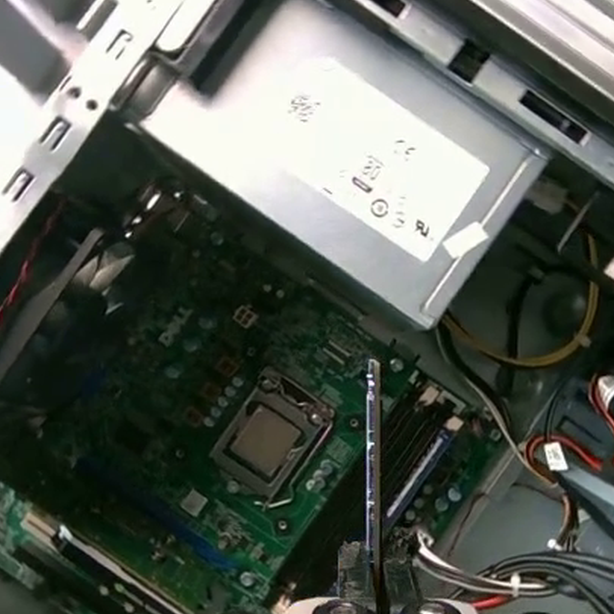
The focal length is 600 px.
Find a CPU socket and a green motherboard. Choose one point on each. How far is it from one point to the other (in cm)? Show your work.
CPU socket: pixel (284, 422), depth ~ 35.5 cm
Green motherboard: pixel (206, 447), depth ~ 35.9 cm
Offset in the image plane ~ 4.9 cm
Depth offset = 35.9 - 35.5 = 0.4 cm
Distance = sqrt(offset in the image plane**2 + depth offset**2) = sqrt(4.9**2 + 0.4**2) = 4.9 cm
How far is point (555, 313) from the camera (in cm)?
37.1
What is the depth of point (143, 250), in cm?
28.4
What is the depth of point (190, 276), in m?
0.36
